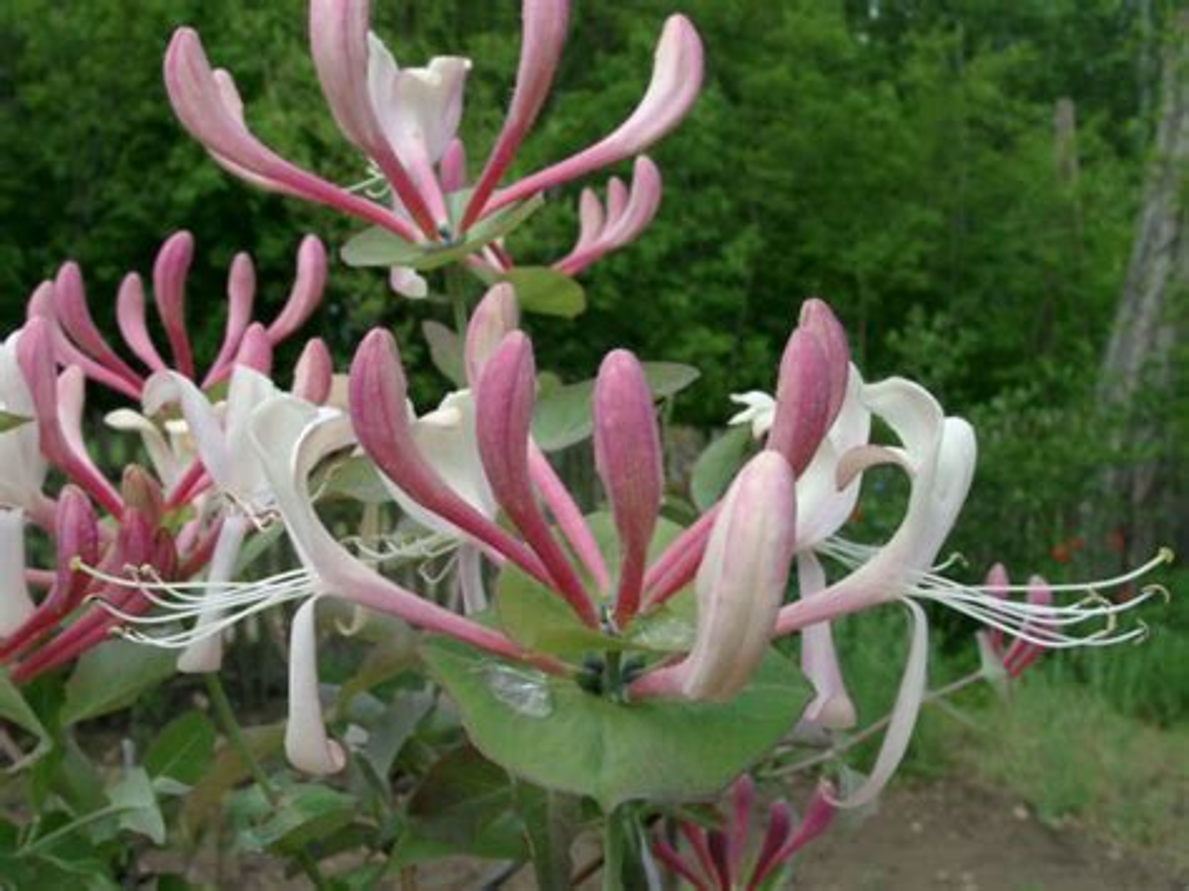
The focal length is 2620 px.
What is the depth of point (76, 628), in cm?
46.9
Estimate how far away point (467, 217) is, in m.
0.506
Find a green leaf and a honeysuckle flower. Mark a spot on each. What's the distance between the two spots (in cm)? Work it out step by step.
Green leaf: pixel (615, 731), depth ≈ 38.2 cm
Honeysuckle flower: pixel (786, 432), depth ≈ 37.2 cm
Difference in the image plane ≈ 5.0 cm
Depth difference = 38.2 − 37.2 = 1.0 cm
Total distance = √(difference in the image plane² + depth difference²) = √(5.0² + 1.0²) = 5.1 cm
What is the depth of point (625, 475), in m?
0.376
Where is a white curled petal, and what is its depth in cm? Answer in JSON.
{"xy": [899, 714], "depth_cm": 41.1}
